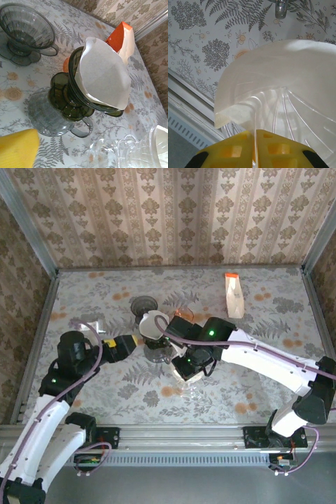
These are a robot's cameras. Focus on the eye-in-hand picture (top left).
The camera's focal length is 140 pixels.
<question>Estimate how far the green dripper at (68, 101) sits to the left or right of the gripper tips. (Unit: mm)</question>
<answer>Left 58 mm</answer>
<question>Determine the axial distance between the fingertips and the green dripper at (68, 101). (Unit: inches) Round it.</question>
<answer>Approximately 5 in</answer>
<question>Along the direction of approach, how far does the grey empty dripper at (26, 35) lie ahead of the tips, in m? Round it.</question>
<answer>Approximately 0.25 m</answer>
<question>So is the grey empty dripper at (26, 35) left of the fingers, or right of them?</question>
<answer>Left</answer>
